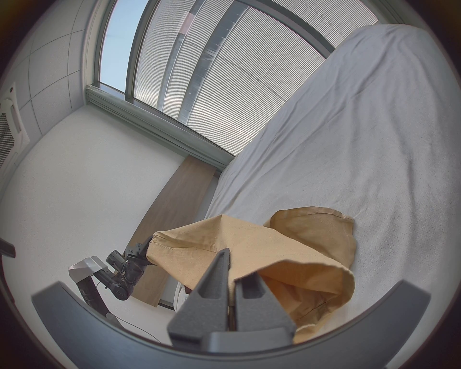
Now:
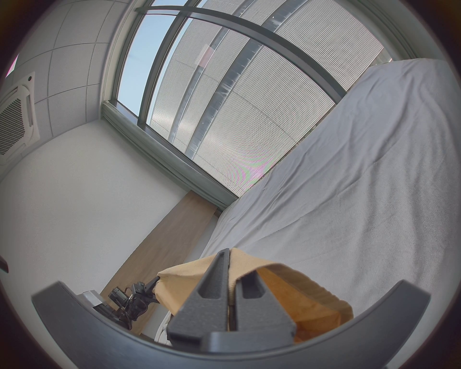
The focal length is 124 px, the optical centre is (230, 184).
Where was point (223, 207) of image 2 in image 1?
[222, 168]
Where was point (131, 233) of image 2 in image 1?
[137, 203]
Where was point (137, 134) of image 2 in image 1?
[126, 108]
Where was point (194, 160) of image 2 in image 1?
[188, 125]
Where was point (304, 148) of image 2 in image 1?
[296, 98]
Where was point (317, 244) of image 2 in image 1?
[313, 161]
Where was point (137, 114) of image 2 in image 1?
[123, 91]
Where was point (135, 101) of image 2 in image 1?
[119, 79]
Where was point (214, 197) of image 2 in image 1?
[212, 158]
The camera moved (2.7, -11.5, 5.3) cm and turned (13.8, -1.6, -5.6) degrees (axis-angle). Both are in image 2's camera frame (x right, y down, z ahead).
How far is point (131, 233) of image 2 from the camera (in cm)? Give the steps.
Match in image 1: (137, 203)
Lens distortion: too large to triangulate
Estimated depth ≈ 87.8 cm
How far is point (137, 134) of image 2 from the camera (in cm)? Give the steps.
Match in image 1: (126, 108)
Lens distortion: too large to triangulate
Estimated depth ≈ 124.1 cm
